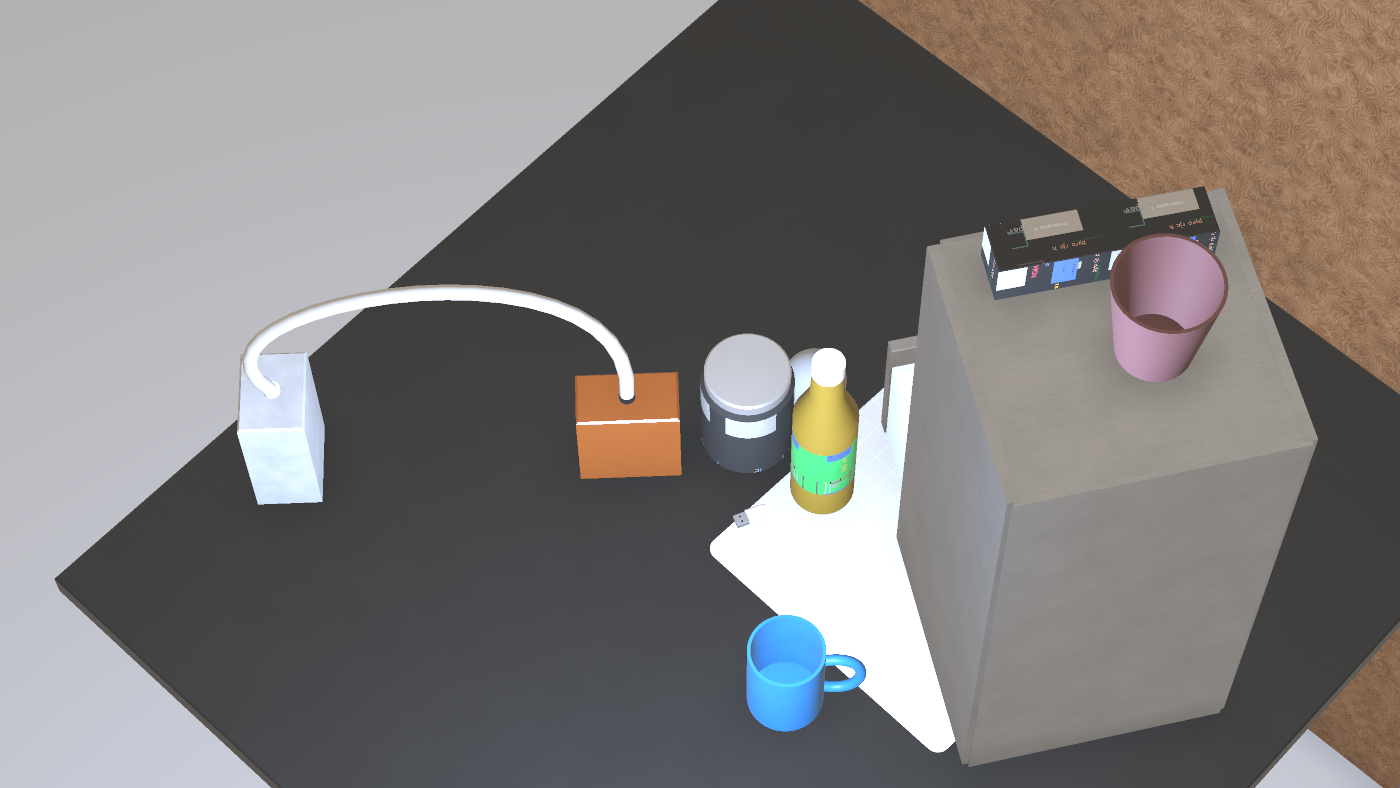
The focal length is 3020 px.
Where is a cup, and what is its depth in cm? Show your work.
Location: (1164, 303)
Edges: (1121, 365), (1194, 240)
Size in the image = √((1194 − 1121)² + (365 − 240)²) = 145 px
Physical size ≈ 11.0 cm
Depth = focal length × physical size ÷ size in the image = 3020 × 11.0 ÷ 145 = 229.1 cm
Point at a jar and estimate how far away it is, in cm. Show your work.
Location: (747, 403)
Edges: (700, 403), (793, 403)
Size in the image = 793 − 700 = 93 px
Physical size ≈ 8.5 cm
Depth = focal length × physical size ÷ size in the image = 3020 × 8.5 ÷ 93 = 276.0 cm
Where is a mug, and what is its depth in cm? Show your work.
Location: (792, 672)
Edges: (758, 719), (822, 637)
Size in the image = √((822 − 758)² + (719 − 637)²) = 104 px
Physical size ≈ 9.6 cm
Depth = focal length × physical size ÷ size in the image = 3020 × 9.6 ÷ 104 = 278.8 cm
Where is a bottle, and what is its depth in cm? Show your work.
Location: (824, 438)
Edges: (792, 430), (857, 432)
Size in the image = √((857 − 792)² + (432 − 430)²) = 65 px
Physical size ≈ 5.8 cm
Depth = focal length × physical size ÷ size in the image = 3020 × 5.8 ÷ 65 = 269.5 cm
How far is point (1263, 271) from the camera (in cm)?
301.7
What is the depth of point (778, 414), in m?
2.763
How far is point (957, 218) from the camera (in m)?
2.985
